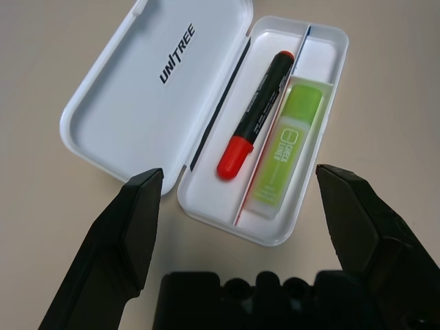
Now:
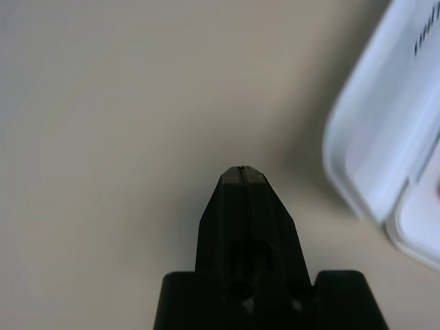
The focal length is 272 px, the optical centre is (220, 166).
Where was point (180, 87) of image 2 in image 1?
[33, 124]
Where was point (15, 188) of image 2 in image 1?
out of view
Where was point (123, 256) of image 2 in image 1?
out of view
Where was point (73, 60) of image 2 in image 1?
out of view
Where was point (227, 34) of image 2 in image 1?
[72, 82]
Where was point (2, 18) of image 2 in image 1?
out of view
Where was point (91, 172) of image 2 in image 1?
out of view
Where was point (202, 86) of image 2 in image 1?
[50, 122]
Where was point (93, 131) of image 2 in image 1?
out of view
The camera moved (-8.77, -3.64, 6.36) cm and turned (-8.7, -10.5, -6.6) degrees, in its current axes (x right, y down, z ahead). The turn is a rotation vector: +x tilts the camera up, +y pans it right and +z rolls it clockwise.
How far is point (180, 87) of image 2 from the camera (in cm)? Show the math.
In image 1: (33, 124)
Lens distortion: small
With the camera's turn undone = (33, 124) rotated by (8.7, 10.5, 6.6) degrees = (101, 69)
Parallax in x = 101 - 180 = -79 px
Pixels from centre = 101 - 220 = -119 px
Depth = (focal length * move right - pixels from centre * move ahead) / parallax = (272 * (-8.77) - (-119) * 6.36) / (-79) = (-2385.44 - (-756.84)) / (-79) = -1628.6 / (-79) = 20.6 cm
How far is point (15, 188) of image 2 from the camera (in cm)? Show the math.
In image 1: out of view, so can't triangulate
Depth by eye ~ 20.9 cm
